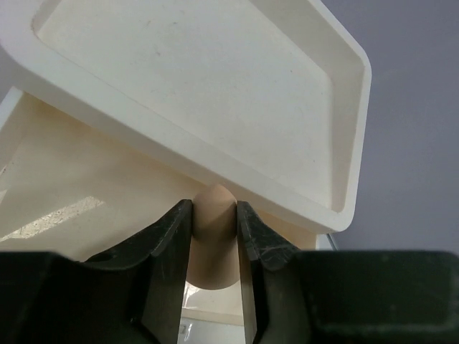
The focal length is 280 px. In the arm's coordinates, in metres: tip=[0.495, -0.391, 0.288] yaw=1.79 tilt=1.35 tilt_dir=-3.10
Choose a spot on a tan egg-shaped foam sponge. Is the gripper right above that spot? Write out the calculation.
Tan egg-shaped foam sponge: pixel (214, 243)
Spot straight below the gripper: (213, 206)
Error right in the image ≈ -0.003 m
Error up in the image ≈ -0.020 m
Image right, in the arm's axes = (cos(yaw), sin(yaw)) = (cos(1.79), sin(1.79)) = (-0.217, 0.976)
Image up, in the arm's axes = (-sin(yaw), cos(yaw)) = (-0.976, -0.217)
Move = error right · image right + error up · image up = -0.003 · (-0.217, 0.976) + (-0.020) · (-0.976, -0.217) = (0.020, 0.001) m
Target = tip + move = (0.495, -0.391) + (0.020, 0.001) = (0.515, -0.390) m
Length of the move = √(0.020² + 0.001²) = 0.02002 m
Lined up (within 0.02 m)? 0.02002 ≥ 0.02, so no
